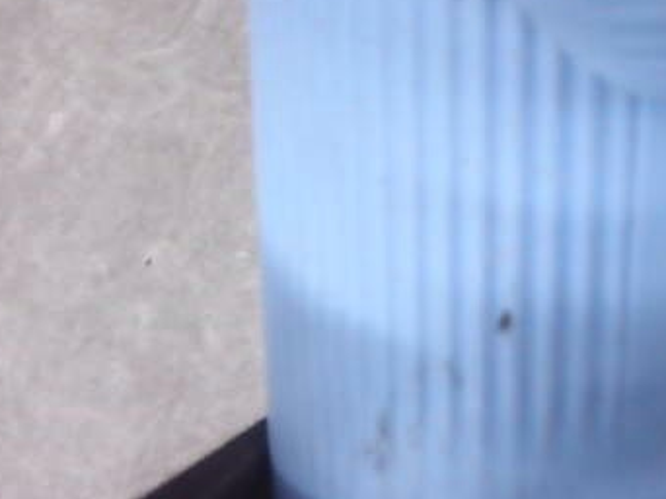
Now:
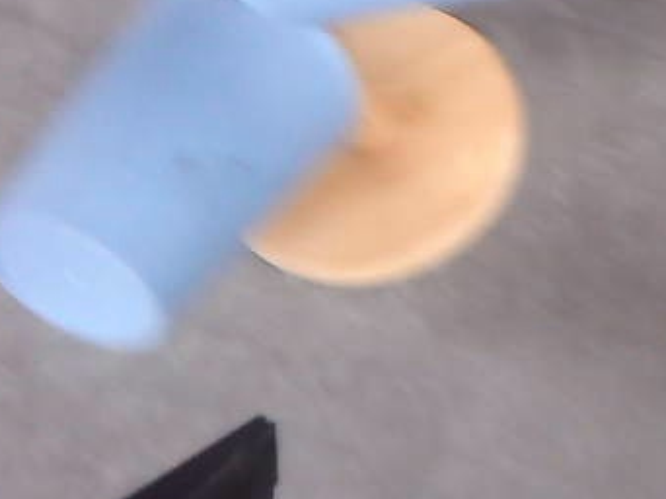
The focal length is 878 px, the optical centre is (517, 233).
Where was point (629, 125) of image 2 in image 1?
out of view
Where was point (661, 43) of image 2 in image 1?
out of view
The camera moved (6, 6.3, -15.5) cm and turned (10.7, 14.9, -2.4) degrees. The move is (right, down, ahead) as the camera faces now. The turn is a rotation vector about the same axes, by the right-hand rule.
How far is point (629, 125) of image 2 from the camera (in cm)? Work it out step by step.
Same point in image 1: out of view, so can't triangulate
Depth: about 42.4 cm
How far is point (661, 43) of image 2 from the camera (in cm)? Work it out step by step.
Same point in image 1: out of view, so can't triangulate
Depth: about 43.8 cm
